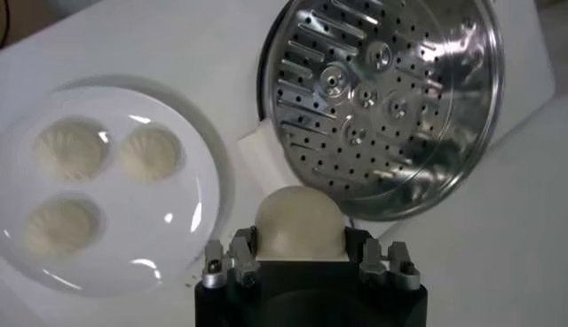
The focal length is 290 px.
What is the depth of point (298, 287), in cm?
14.2
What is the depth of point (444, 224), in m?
0.546
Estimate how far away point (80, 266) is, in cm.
45.3
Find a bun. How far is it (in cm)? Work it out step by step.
Position in the image: (299, 222)
Endpoints: (255, 223), (345, 223)
Span in the image = 345 - 255 = 90 px
Real span ≈ 7.1 cm
Depth = focal length · real span / span in the image = 290 · 7.1 / 90 = 22.9 cm
